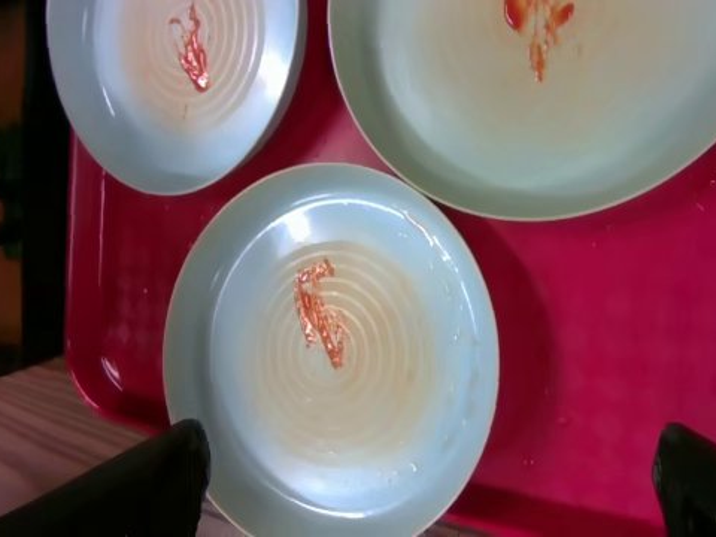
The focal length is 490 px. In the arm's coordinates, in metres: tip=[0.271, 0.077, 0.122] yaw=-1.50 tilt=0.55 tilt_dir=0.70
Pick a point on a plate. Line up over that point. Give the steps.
Plate: at (348, 437)
Spot straight below the gripper: (530, 346)
Error right in the picture ~ -0.089 m
Error up in the picture ~ -0.050 m
Picture right, in the arm's axes = (cos(yaw), sin(yaw)) = (cos(-1.50), sin(-1.50)) = (0.071, -0.997)
Picture up, in the arm's axes = (-sin(yaw), cos(yaw)) = (0.997, 0.071)
Move = error right * picture right + error up * picture up = -0.089 * (0.071, -0.997) + (-0.050) * (0.997, 0.071) = (-0.056, 0.085) m
Target = tip + move = (0.271, 0.077) + (-0.056, 0.085) = (0.215, 0.162) m
Distance to move = sqrt((-0.056)**2 + 0.085**2) = 0.102 m
Already lined up (within 0.02 m)? 0.102 >= 0.02, so no
